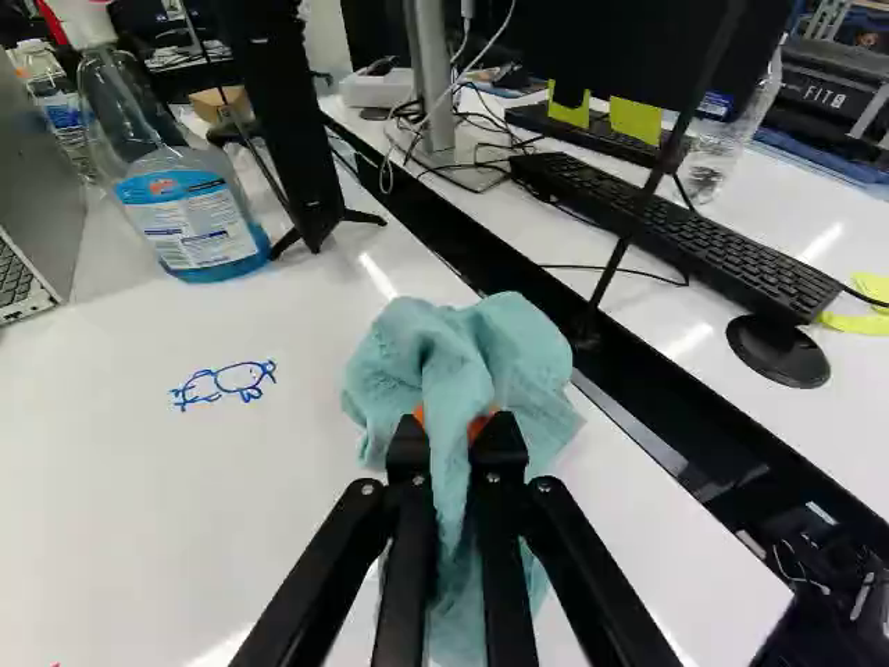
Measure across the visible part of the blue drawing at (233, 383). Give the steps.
Physical size ~ 8.7 cm
Edge pixels: (169, 393), (274, 377)
Size in pixels = sqrt((274 - 169)**2 + (393 - 377)**2) = 106 px
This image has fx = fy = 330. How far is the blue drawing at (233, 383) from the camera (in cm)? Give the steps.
Depth = focal length * physical size / size in pixels = 330 * 8.7 / 106 = 27.1 cm
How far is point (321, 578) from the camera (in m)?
0.094
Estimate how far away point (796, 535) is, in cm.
72.5
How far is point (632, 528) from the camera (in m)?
0.218
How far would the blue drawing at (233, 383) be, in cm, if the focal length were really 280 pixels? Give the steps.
Depth = focal length * physical size / size in pixels = 280 * 8.7 / 106 = 23.0 cm
